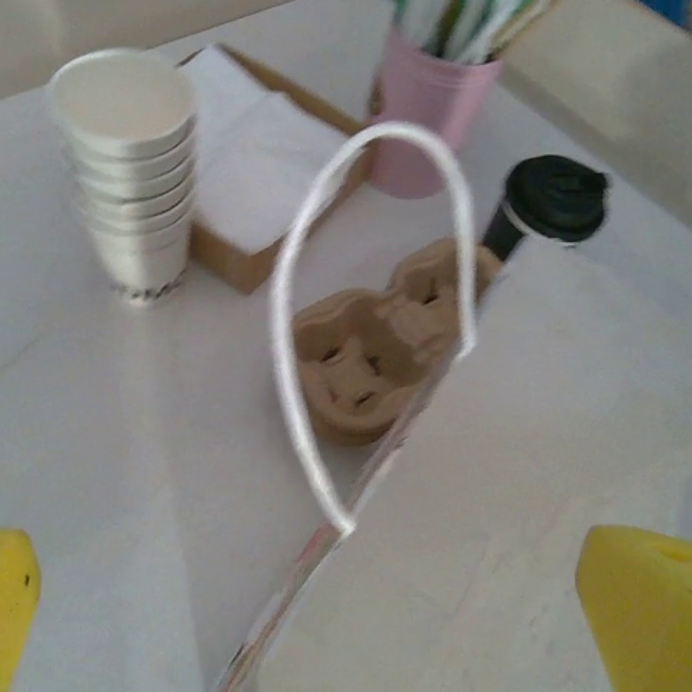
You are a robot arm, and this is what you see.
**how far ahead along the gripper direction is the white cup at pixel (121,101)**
Roughly 306mm.

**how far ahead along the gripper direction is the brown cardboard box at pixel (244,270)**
Roughly 397mm.

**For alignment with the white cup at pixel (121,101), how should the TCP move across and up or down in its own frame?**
Left by 112mm, then up by 57mm.

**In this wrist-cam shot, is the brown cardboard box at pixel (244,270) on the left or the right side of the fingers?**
Left.

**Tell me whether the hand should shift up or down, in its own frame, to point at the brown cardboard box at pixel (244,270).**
Down.

